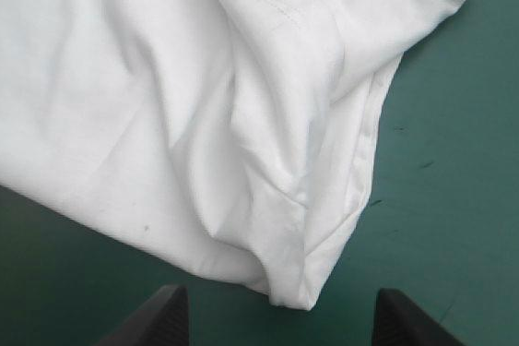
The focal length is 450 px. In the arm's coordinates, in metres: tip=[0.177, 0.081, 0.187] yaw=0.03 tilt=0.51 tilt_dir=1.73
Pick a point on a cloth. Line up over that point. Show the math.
Cloth: at (201, 131)
Spot straight below the gripper: (290, 298)
Offset right in the picture ≈ -0.044 m
Offset up in the picture ≈ 0.078 m
Picture right, in the arm's axes = (cos(yaw), sin(yaw)) = (cos(0.03), sin(0.03)) = (1.000, 0.030)
Picture up, in the arm's axes = (-sin(yaw), cos(yaw)) = (-0.030, 1.000)
Move = offset right × picture right + offset up × picture up = -0.044 × (1.000, 0.030) + 0.078 × (-0.030, 1.000) = (-0.046, 0.077) m
New position = tip + move = (0.177, 0.081) + (-0.046, 0.077) = (0.131, 0.158) m
Length of the move = √((-0.046)² + 0.077²) = 0.090 m
Already lined up (within 0.02 m)? 0.090 ≥ 0.02, so no
